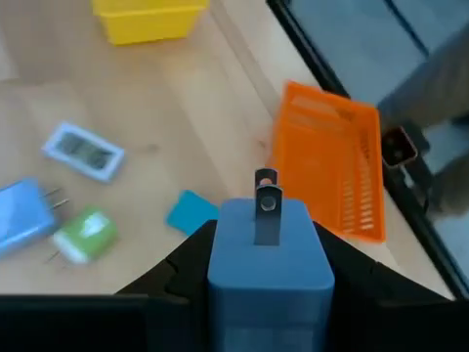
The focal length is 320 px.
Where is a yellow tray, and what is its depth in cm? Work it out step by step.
Pixel: (148, 18)
Edges: (101, 22), (194, 22)
Apparent span = 194 − 101 = 93 px
Actual span ≈ 10.1 cm
Distance = focal length × actual span / apparent span = 320 × 10.1 / 93 = 34.8 cm
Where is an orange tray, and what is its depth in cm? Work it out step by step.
Pixel: (328, 171)
Edges: (272, 150), (382, 172)
Apparent span = √((382 − 272)² + (172 − 150)²) = 112 px
Actual span ≈ 12.1 cm
Distance = focal length × actual span / apparent span = 320 × 12.1 / 112 = 34.6 cm
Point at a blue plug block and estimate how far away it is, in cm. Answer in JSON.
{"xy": [9, 217], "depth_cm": 24.6}
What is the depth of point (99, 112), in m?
0.324
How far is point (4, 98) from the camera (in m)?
0.303
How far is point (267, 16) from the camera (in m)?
0.440
